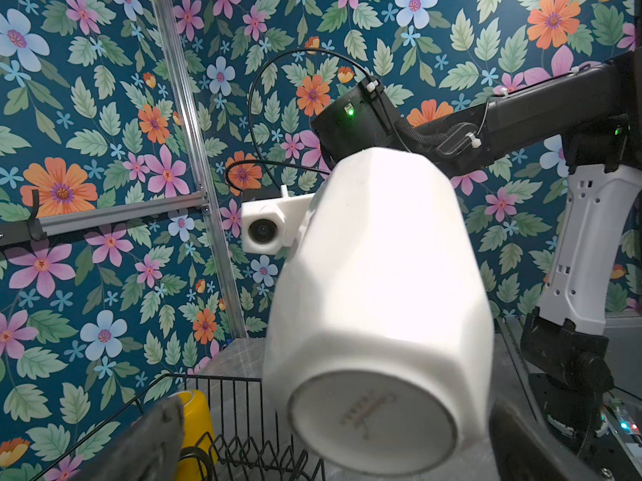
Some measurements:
The yellow mug near x=198, y=421 doesn't move, so does the plain white ceramic mug near x=380, y=343 have to travel farther from the camera or closer to the camera to get to it? Farther
The yellow mug near x=198, y=421: which way does the plain white ceramic mug near x=380, y=343 have to move to get there, right or left? Left
To get to the yellow mug near x=198, y=421, what vertical direction in the photo does the plain white ceramic mug near x=380, y=343 need to move in? Down
